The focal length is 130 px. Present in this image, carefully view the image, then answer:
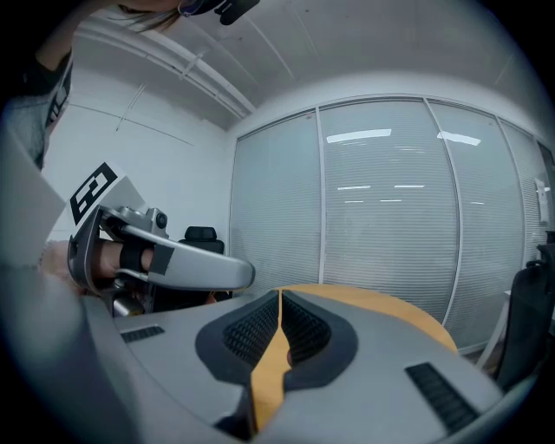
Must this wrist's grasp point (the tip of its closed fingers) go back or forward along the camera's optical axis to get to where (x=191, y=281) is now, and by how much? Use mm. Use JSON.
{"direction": "back", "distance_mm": 29}

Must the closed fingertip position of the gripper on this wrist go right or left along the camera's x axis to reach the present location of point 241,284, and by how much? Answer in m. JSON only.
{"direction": "left", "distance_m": 0.024}

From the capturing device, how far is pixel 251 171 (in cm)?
138.6

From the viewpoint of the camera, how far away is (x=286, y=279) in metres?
1.132

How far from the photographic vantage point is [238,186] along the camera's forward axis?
1.470 m

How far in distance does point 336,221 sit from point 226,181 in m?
1.367

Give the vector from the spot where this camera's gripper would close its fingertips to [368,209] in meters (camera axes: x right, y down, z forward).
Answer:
(0.658, -0.169, 0.735)

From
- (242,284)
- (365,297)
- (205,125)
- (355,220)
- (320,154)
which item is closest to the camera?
(242,284)

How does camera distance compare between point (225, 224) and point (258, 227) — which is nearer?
point (258, 227)

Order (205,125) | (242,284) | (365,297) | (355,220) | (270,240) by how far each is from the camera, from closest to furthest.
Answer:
(242,284) → (365,297) → (355,220) → (270,240) → (205,125)

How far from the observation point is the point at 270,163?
1262 millimetres

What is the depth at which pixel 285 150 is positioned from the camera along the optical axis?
3.895ft

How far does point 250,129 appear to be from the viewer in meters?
1.402

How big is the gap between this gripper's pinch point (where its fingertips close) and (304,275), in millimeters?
1044

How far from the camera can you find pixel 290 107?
45.64 inches

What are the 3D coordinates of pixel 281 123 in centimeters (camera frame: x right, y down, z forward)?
(1.9, -112.1, 122.5)

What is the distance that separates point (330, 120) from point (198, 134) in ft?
5.137

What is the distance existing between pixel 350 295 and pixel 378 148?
109.8cm

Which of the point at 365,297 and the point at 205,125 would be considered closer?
the point at 365,297

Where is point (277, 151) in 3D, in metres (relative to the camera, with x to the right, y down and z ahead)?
(-0.026, -0.761, 1.235)

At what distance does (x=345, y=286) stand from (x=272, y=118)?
1.838m

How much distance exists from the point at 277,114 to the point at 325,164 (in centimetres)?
91.5

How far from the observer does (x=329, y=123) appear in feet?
3.221

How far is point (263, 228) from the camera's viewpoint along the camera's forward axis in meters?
1.273

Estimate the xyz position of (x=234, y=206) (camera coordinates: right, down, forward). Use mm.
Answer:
(-531, -218, 1483)

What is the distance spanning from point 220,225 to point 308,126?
1.489m

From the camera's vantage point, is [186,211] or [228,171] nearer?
[186,211]
